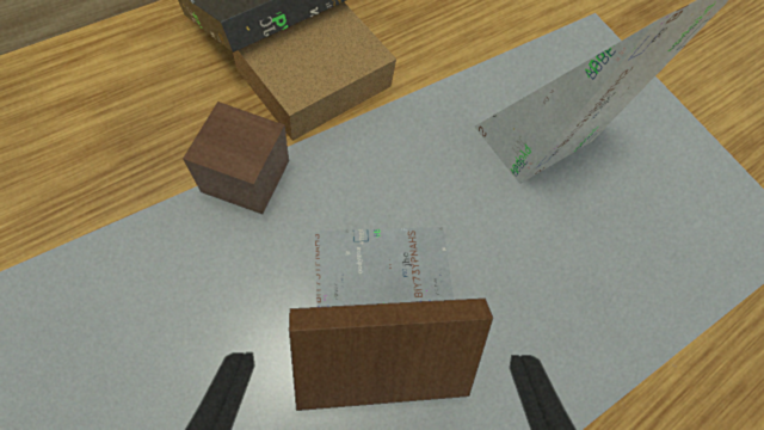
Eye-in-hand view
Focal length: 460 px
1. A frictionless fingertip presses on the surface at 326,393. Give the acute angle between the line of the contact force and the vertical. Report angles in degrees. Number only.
60
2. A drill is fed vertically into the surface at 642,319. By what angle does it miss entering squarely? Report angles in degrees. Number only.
0
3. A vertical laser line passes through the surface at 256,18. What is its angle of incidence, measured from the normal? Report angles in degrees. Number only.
66
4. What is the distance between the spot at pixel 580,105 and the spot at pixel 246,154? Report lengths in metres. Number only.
0.205
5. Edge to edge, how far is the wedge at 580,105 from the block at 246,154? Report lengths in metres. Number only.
0.151
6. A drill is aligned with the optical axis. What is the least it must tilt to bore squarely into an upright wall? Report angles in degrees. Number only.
65
